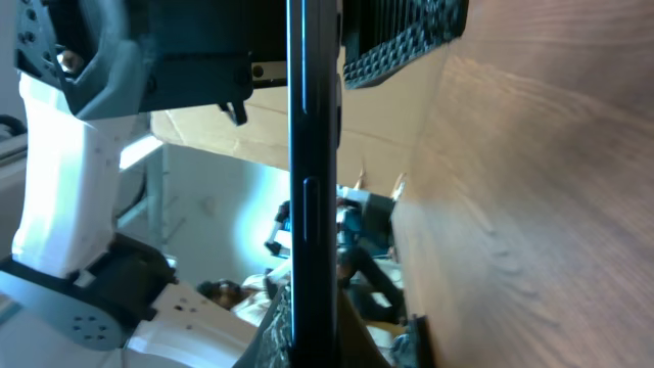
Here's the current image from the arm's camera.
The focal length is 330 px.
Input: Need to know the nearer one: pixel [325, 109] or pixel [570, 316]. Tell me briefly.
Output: Pixel [325, 109].
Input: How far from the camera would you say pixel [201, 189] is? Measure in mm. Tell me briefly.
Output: Looks like 4015mm.
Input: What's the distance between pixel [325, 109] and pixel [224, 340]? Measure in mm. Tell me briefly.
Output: Looks like 335mm.
